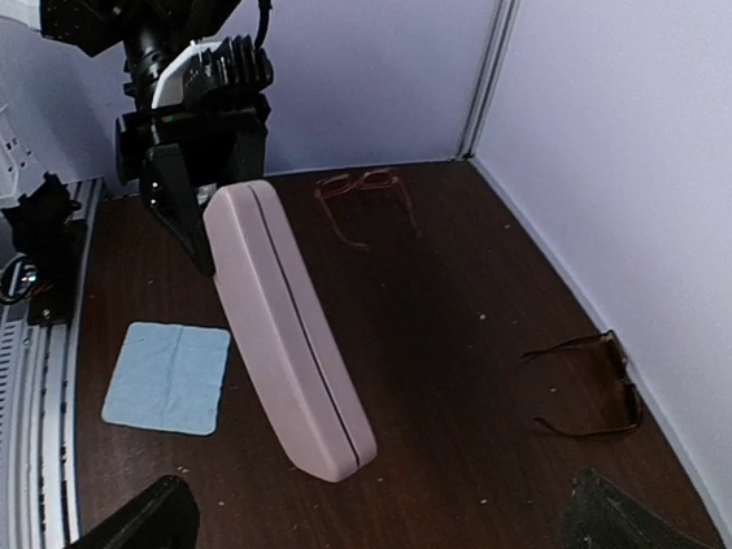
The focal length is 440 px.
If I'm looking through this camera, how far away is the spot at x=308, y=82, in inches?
27.5 in.
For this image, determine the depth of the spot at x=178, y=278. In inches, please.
22.0 in.
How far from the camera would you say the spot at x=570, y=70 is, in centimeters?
59.4 cm.
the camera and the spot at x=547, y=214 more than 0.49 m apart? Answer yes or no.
Yes.
